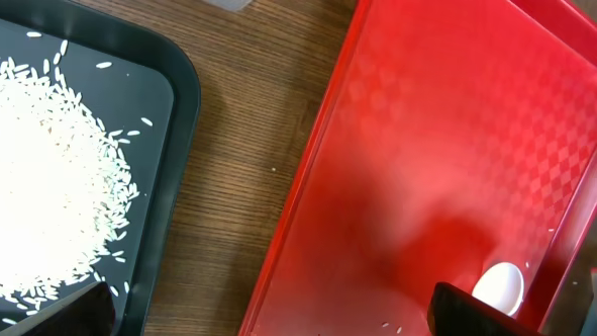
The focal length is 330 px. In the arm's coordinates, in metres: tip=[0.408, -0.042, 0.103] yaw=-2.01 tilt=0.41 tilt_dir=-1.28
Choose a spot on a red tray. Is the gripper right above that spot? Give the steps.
Red tray: at (442, 190)
Going straight down, the gripper lands at: (215, 204)
Offset right in the picture ≈ 0.176 m
Offset up in the picture ≈ 0.000 m
Picture right, in the arm's axes = (cos(yaw), sin(yaw)) = (cos(-2.01), sin(-2.01)) = (-0.425, -0.905)
Picture up, in the arm's axes = (-sin(yaw), cos(yaw)) = (0.905, -0.425)
Move = offset right × picture right + offset up × picture up = 0.176 × (-0.425, -0.905) + 0.000 × (0.905, -0.425) = (-0.075, -0.159) m
Target = tip + move = (0.408, -0.042) + (-0.075, -0.159) = (0.333, -0.201) m
Length of the move = √((-0.075)² + (-0.159)²) = 0.176 m
Lined up (within 0.02 m)? 0.176 ≥ 0.02, so no
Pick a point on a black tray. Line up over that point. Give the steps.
Black tray: at (146, 87)
Going straight down, the gripper lands at: (215, 204)
Offset right in the picture ≈ -0.035 m
Offset up in the picture ≈ 0.068 m
Picture right, in the arm's axes = (cos(yaw), sin(yaw)) = (cos(-2.01), sin(-2.01)) = (-0.425, -0.905)
Picture up, in the arm's axes = (-sin(yaw), cos(yaw)) = (0.905, -0.425)
Move = offset right × picture right + offset up × picture up = -0.035 × (-0.425, -0.905) + 0.068 × (0.905, -0.425) = (0.076, 0.003) m
Target = tip + move = (0.408, -0.042) + (0.076, 0.003) = (0.484, -0.039) m
Length of the move = √(0.076² + 0.003²) = 0.076 m
Lined up before the move (within 0.02 m)? 0.076 ≥ 0.02, so no
